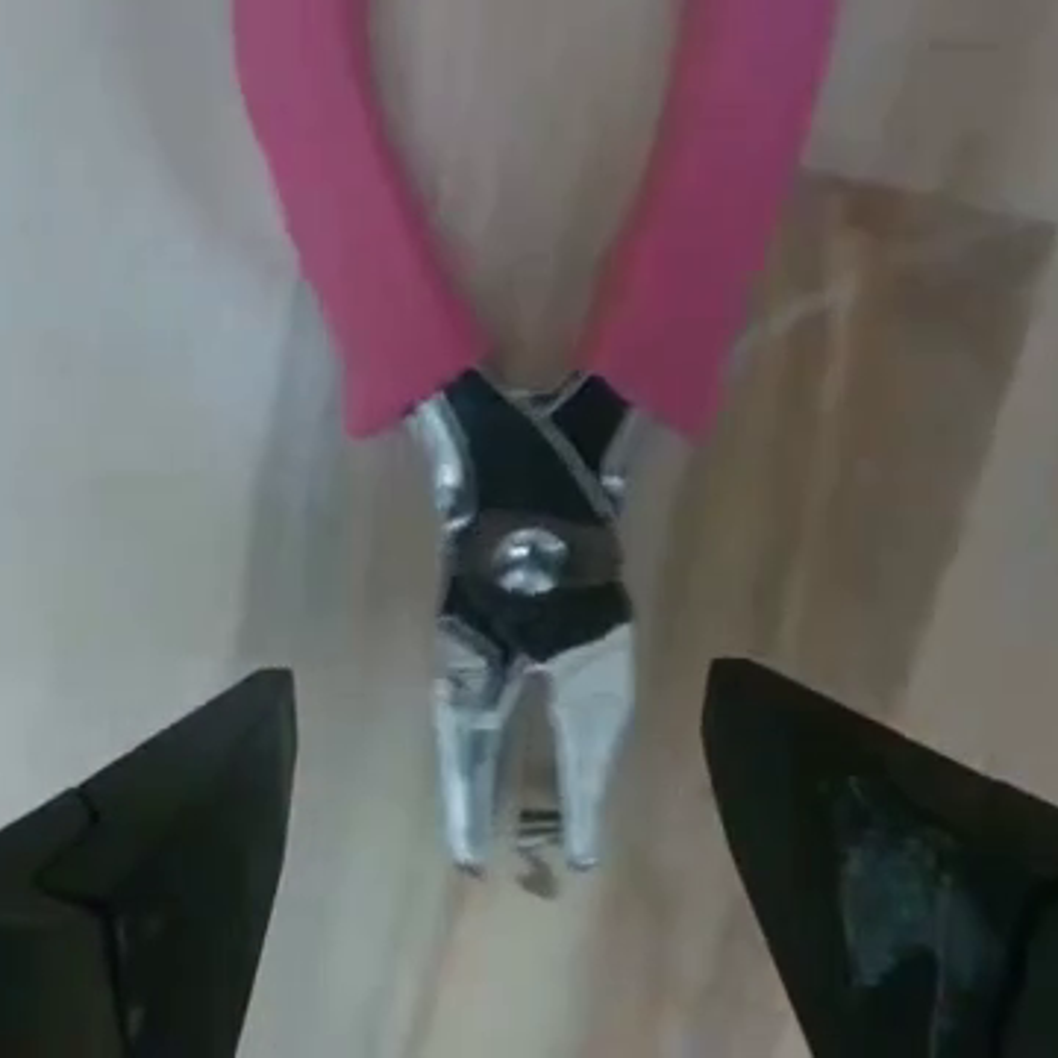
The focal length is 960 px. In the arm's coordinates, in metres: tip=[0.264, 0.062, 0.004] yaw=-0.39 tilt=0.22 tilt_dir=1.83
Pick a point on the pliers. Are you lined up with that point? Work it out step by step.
Pliers: at (527, 559)
Spot straight below the gripper: (513, 690)
Gap right in the image ≈ 0.001 m
Gap up in the image ≈ 0.016 m
Image right, in the arm's axes = (cos(yaw), sin(yaw)) = (cos(-0.39), sin(-0.39)) = (0.925, -0.380)
Image up, in the arm's axes = (-sin(yaw), cos(yaw)) = (0.380, 0.925)
Move = gap right × image right + gap up × image up = 0.001 × (0.925, -0.380) + 0.016 × (0.380, 0.925) = (0.007, 0.014) m
New position = tip + move = (0.264, 0.062) + (0.007, 0.014) = (0.271, 0.076) m
Length of the move = √(0.007² + 0.014²) = 0.016 m
Lined up (within 0.02 m)? 0.016 < 0.02, so yes
